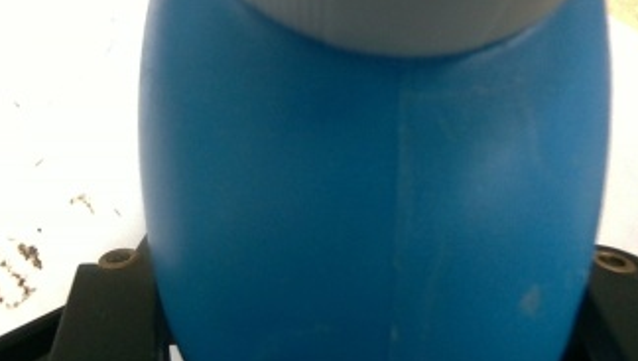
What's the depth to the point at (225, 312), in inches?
2.5 in

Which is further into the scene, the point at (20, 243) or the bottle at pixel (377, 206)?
The point at (20, 243)

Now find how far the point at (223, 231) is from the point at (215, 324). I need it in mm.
15 mm

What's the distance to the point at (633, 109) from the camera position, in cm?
23.9 cm

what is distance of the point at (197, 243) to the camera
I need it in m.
0.062 m

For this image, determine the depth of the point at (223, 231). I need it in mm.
60 mm

